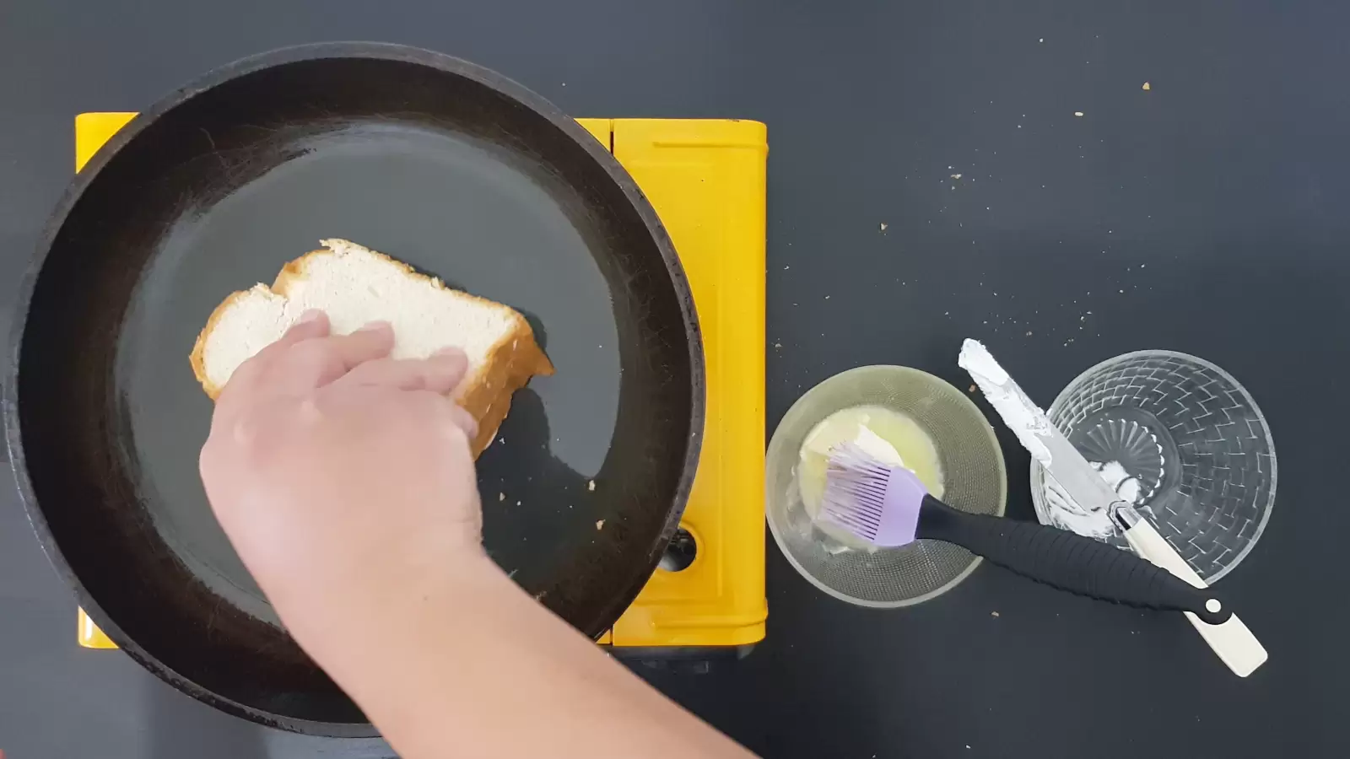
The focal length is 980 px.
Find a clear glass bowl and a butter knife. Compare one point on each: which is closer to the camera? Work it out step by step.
Clear glass bowl: pixel (1172, 451), depth ≈ 53.6 cm
Butter knife: pixel (1104, 498), depth ≈ 47.7 cm
Compare the depths: 47.7 < 53.6
Closer to the camera: butter knife
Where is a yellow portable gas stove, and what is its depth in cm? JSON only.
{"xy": [735, 366], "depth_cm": 47.5}
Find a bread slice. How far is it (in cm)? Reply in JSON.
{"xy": [389, 301], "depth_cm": 46.3}
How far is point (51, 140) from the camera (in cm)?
52.6
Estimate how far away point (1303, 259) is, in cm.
54.5
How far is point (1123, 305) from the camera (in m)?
0.542
